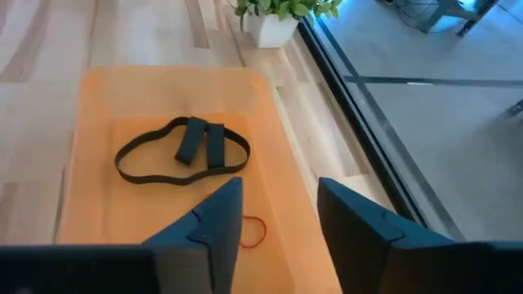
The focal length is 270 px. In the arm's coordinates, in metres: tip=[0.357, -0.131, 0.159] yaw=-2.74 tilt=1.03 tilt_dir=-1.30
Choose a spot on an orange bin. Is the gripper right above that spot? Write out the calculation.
Orange bin: at (136, 96)
Spot straight below the gripper: (233, 278)
Gap right in the image ≈ -0.124 m
Gap up in the image ≈ 0.171 m
Image right, in the arm's axes = (cos(yaw), sin(yaw)) = (cos(-2.74), sin(-2.74)) = (-0.920, -0.391)
Image up, in the arm's axes = (-sin(yaw), cos(yaw)) = (0.391, -0.920)
Move = gap right × image right + gap up × image up = -0.124 × (-0.920, -0.391) + 0.171 × (0.391, -0.920) = (0.181, -0.109) m
New position = tip + move = (0.357, -0.131) + (0.181, -0.109) = (0.538, -0.240) m
Distance to move = √(0.181² + (-0.109)²) = 0.211 m
Lined up (within 0.02 m)? 0.211 ≥ 0.02, so no
